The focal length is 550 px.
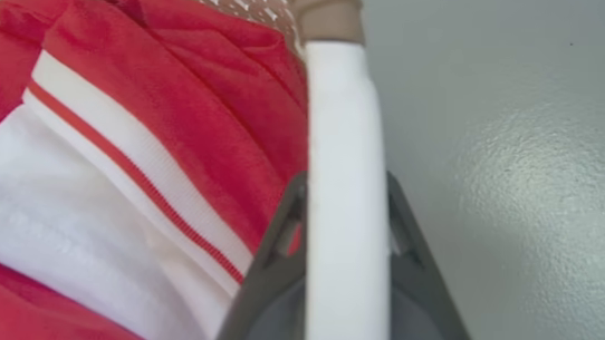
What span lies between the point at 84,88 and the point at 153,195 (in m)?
0.036

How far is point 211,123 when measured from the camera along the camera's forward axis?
0.534 feet

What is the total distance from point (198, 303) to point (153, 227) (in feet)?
0.078

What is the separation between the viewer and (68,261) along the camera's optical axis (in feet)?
0.489

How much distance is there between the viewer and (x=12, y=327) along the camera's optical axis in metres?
0.140

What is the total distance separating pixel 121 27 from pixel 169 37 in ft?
0.064

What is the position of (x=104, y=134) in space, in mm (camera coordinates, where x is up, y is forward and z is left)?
(10, 152, 54)

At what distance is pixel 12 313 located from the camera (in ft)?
0.464

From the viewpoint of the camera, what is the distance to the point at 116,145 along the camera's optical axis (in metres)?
0.152

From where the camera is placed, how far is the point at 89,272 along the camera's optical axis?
0.149 meters

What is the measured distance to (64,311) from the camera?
0.147 meters

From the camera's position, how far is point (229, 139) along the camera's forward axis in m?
0.165

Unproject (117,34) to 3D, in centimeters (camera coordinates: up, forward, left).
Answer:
(4.1, 16.5, 5.5)

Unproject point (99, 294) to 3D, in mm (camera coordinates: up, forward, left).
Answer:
(-33, 148, 53)

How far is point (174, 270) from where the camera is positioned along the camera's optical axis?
0.153 meters
